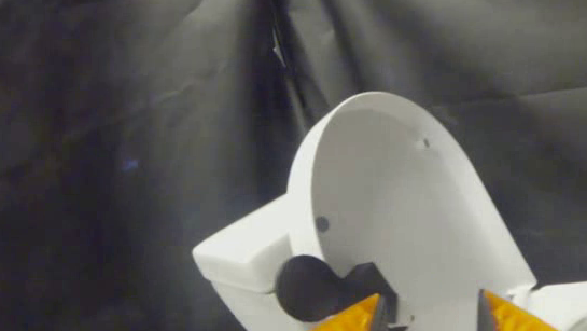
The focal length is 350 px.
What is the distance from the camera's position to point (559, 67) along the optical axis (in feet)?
1.623

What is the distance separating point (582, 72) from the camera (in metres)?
0.465

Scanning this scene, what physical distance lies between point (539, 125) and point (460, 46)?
0.817ft

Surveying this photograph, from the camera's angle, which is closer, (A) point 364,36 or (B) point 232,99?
(B) point 232,99

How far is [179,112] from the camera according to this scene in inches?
22.91

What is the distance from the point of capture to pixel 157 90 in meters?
0.575

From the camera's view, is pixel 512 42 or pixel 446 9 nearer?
pixel 512 42

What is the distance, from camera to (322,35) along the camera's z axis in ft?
2.329

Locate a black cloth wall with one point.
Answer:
(112,86)

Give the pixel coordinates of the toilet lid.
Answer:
[408, 216]

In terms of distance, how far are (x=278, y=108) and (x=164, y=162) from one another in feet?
0.833

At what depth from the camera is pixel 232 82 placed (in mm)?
615

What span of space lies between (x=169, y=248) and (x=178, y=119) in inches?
9.30

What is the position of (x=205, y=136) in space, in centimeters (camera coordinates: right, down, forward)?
(-15.3, -5.4, 58.9)

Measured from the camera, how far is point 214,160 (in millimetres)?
587

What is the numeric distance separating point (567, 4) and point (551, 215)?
515mm

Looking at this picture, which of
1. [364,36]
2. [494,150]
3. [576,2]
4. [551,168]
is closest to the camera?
[576,2]

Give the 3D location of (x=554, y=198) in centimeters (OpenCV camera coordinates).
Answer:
(52.9, 8.4, 58.1)

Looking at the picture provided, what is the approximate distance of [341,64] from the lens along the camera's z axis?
712 millimetres
